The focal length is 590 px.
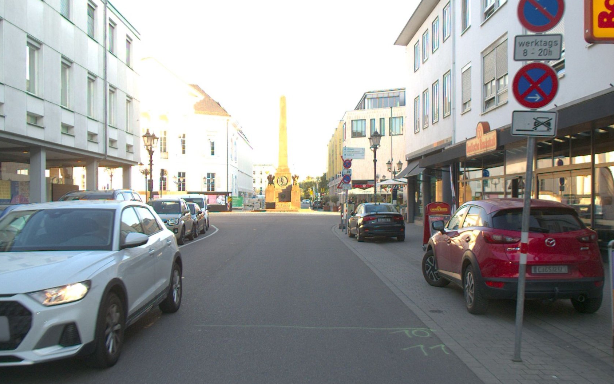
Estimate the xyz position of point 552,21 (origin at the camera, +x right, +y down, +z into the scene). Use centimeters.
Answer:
(222, -147, 533)

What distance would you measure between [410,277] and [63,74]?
2116 cm

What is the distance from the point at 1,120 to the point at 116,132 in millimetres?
12707

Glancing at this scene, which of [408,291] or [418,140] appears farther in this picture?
[418,140]

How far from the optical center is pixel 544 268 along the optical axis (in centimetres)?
743

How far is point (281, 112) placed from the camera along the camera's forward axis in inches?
2435

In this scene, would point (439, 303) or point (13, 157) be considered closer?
point (439, 303)

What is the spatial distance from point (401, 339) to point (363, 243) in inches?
569

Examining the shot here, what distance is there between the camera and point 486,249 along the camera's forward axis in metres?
7.78

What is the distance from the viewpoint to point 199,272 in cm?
1225

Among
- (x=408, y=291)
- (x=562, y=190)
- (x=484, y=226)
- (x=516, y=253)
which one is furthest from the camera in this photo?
(x=562, y=190)

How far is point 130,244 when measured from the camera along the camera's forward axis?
6193 mm

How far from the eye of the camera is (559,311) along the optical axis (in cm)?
825

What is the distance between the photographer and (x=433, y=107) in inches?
1211

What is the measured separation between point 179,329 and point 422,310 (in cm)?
340

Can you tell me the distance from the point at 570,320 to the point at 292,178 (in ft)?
178

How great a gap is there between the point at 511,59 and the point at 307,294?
1348 centimetres

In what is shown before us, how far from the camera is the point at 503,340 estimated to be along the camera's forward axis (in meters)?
6.47

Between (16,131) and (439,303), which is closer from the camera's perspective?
(439,303)

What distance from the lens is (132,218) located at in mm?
6548

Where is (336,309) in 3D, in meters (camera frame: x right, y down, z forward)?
(0.42, 1.58, 8.28)

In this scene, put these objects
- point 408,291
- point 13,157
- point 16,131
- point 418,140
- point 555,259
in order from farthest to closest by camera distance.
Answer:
point 418,140 → point 13,157 → point 16,131 → point 408,291 → point 555,259

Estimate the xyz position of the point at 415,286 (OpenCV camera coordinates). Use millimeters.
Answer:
(1946, 1619, 10472)
